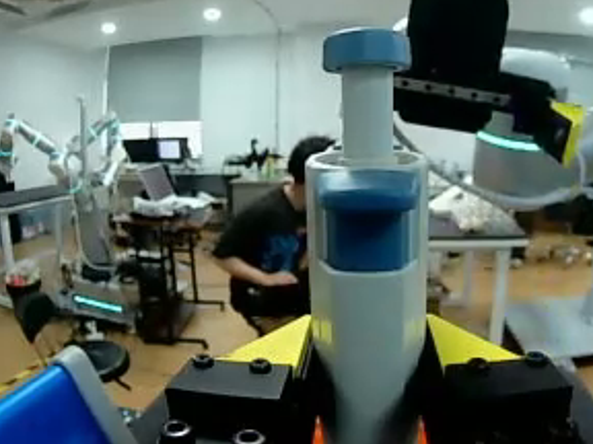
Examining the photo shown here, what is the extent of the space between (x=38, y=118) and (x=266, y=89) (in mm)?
3007

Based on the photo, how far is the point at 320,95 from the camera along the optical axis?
523.6 cm

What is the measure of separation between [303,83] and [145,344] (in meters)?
3.883

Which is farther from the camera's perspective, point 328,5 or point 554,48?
point 554,48

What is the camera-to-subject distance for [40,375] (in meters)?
0.231

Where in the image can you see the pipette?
(367, 319)

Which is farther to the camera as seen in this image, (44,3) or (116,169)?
(44,3)

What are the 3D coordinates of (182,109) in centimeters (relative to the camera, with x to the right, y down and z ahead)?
(-156.9, -145.6, 562.9)

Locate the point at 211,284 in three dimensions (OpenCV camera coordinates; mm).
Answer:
(-696, 517, 3491)

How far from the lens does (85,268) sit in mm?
2598

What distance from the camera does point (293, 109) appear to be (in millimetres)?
5336

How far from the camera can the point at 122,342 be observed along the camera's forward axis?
237.8 cm

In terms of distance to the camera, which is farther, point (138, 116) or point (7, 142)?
point (138, 116)

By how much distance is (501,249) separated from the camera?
1.707 meters

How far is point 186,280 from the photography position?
11.151 feet

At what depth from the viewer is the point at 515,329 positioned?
2.164 metres

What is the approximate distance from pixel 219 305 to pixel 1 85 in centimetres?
364.8

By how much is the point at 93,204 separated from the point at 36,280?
2.168ft
